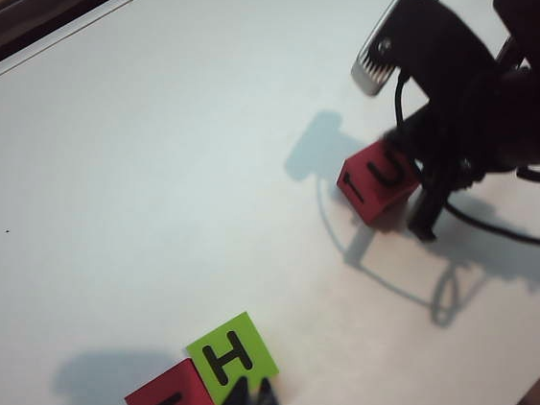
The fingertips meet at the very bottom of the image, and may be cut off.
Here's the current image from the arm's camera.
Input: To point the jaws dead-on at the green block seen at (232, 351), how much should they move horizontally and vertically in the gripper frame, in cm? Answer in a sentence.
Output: It's 3.8 cm left and 16.1 cm down in the gripper's frame.
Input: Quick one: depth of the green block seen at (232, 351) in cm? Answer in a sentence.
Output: Its depth is about 32.1 cm.
